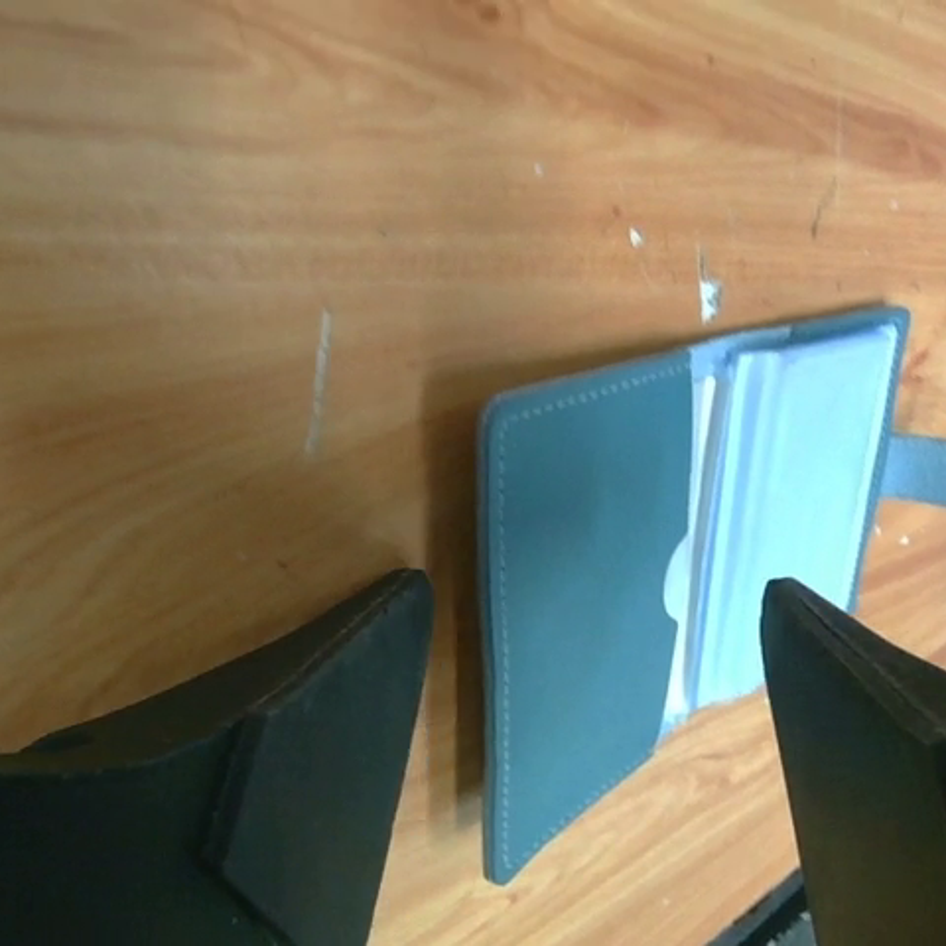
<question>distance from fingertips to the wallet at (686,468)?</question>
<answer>1.9 inches.</answer>
